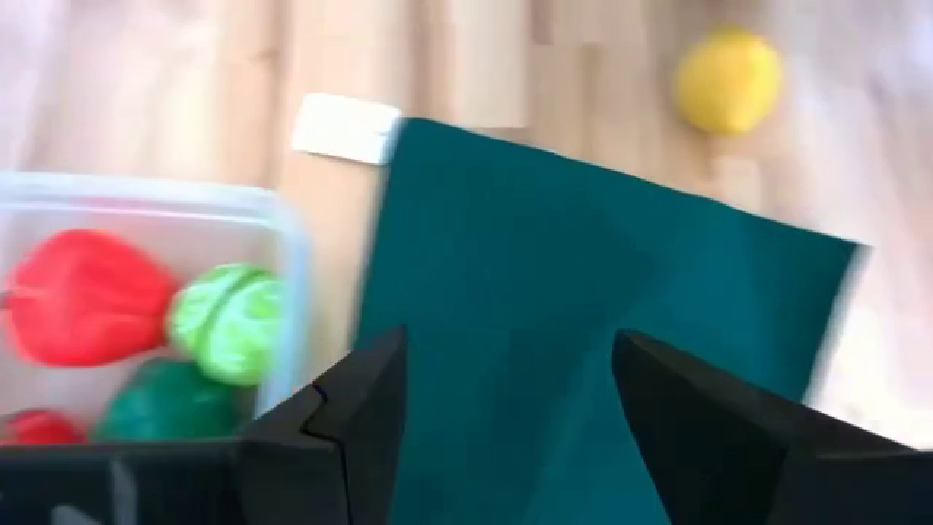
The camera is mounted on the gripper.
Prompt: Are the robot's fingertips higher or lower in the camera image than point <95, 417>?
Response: higher

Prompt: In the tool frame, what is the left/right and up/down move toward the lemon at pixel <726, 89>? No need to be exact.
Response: 11 centimetres to the right / 6 centimetres up

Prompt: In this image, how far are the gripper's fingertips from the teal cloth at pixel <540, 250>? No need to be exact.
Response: 13 centimetres

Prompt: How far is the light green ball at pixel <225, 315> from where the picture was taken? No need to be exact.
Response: 19 centimetres

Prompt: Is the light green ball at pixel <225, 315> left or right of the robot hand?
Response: left

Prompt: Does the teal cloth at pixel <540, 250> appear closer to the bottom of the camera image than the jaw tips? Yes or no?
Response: no

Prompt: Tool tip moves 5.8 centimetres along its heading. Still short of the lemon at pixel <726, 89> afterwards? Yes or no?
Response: yes

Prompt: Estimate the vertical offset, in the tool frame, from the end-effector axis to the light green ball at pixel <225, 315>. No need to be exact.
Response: 3 centimetres down

